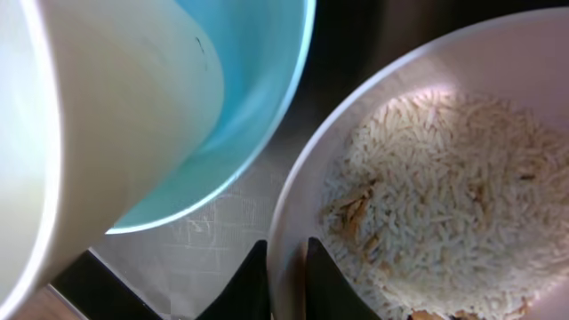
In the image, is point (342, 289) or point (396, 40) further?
point (396, 40)

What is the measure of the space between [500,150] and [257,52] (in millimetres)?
96

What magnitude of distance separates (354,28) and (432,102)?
0.127 ft

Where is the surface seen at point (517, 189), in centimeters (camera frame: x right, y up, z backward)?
(8.8, -1.2, -10.6)

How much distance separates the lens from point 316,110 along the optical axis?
4.41 inches

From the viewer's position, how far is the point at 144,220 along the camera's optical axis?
7.7 centimetres

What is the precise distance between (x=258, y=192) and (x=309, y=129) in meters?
0.034

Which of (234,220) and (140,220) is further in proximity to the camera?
(234,220)

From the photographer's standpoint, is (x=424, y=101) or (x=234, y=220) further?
(x=234, y=220)

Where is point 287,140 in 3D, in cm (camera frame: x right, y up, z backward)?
(0.2, 0.7, -11.6)

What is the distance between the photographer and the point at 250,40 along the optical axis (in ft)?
0.346

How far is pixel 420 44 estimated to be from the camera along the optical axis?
4.06 inches

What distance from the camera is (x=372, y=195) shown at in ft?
0.361

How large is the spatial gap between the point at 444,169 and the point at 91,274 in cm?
16.6

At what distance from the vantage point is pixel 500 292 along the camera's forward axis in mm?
112

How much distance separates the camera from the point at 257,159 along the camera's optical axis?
0.119 meters

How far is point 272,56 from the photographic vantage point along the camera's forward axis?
100 mm

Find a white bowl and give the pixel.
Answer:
(534, 44)
